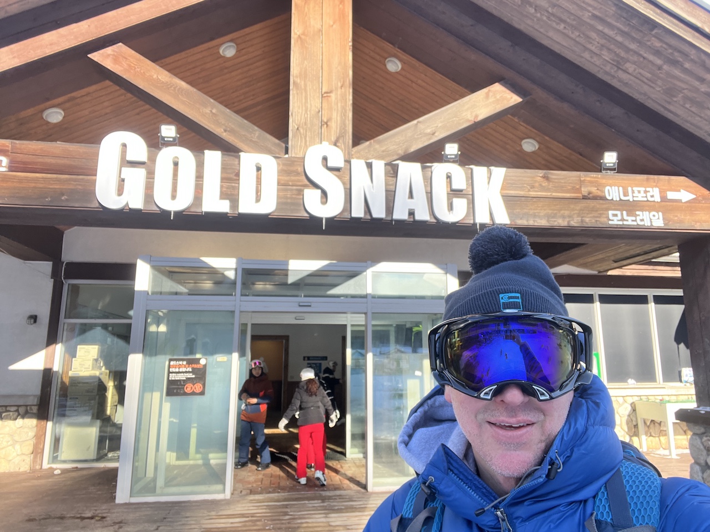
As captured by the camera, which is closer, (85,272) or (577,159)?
(577,159)

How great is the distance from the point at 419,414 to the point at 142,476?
523cm

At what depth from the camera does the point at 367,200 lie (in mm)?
3639

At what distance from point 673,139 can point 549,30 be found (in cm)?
153

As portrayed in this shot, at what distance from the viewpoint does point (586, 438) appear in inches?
33.9

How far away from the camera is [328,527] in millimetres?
4512

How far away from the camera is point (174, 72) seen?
5.34m

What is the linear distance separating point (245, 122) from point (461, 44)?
2.17 meters

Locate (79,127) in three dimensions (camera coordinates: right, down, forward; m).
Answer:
(-3.40, -1.72, 5.59)

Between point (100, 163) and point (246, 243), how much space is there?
3.51 m

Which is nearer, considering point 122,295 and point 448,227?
point 448,227

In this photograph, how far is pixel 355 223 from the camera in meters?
3.71

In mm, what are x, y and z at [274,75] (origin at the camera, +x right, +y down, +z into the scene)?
(-1080, -2557, 6059)

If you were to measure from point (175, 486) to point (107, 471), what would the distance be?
6.26 feet

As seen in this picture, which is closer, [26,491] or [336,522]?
[336,522]

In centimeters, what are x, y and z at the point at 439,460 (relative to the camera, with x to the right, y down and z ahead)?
(18, 43, 100)

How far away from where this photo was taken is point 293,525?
459 centimetres

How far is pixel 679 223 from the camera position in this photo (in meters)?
3.98

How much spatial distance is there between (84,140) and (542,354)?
647cm

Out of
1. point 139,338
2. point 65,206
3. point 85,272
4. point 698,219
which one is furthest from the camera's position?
point 85,272

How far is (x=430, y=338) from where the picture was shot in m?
1.12

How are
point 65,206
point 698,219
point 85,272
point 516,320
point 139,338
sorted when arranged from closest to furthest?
point 516,320 < point 65,206 < point 698,219 < point 139,338 < point 85,272

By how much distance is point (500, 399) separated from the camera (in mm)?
928
